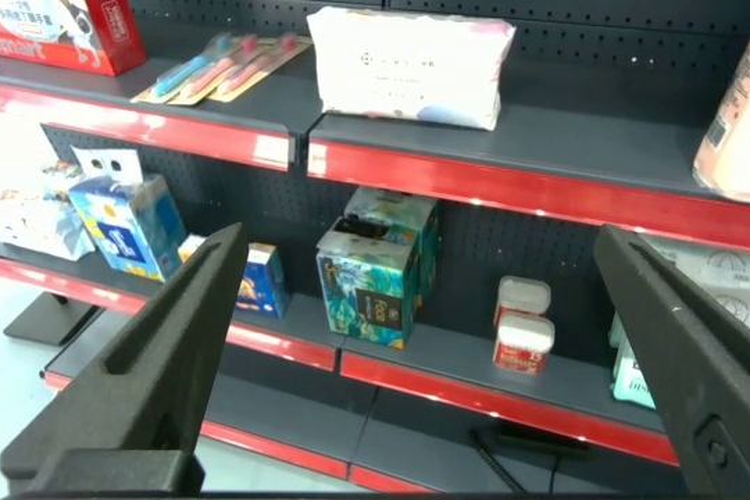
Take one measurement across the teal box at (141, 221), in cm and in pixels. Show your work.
Physical size ≈ 15.8 cm
Edge pixels: (97, 244), (174, 205)
Size in pixels = sqrt((174 - 97)^2 + (244 - 205)^2) = 86 px
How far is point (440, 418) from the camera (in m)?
1.006
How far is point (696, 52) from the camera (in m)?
0.562
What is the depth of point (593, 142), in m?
0.467
